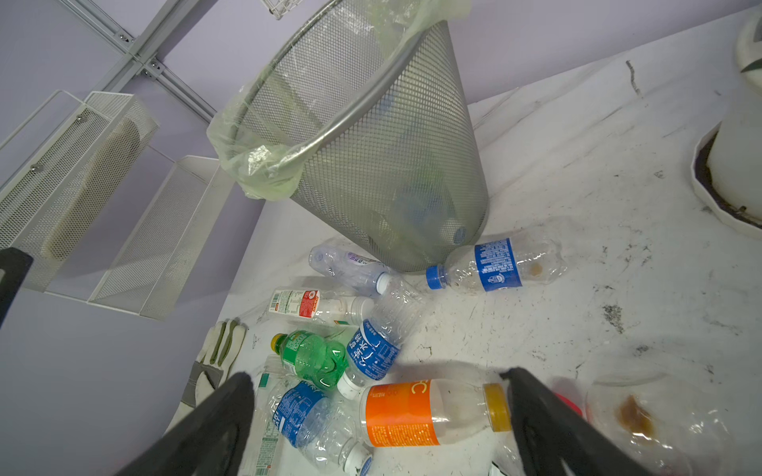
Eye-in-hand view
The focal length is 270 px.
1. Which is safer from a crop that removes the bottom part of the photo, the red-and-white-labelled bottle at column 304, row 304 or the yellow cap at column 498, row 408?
the red-and-white-labelled bottle
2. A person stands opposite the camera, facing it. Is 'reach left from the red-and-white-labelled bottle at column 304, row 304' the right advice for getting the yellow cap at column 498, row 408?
yes
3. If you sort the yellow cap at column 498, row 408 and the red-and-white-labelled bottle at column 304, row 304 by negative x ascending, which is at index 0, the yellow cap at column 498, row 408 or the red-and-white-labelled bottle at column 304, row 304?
the yellow cap
